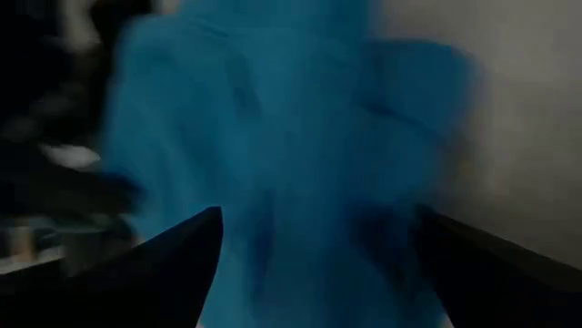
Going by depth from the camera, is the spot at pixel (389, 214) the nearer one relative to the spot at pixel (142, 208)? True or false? true
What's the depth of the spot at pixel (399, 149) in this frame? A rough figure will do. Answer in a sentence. The spot at pixel (399, 149) has a depth from the camera of 10 centimeters.
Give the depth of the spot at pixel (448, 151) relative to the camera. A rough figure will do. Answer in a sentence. The spot at pixel (448, 151) appears at a camera distance of 10 centimeters.
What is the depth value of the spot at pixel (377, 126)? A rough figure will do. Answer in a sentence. Relative to the camera, the spot at pixel (377, 126) sits at a depth of 11 centimeters.
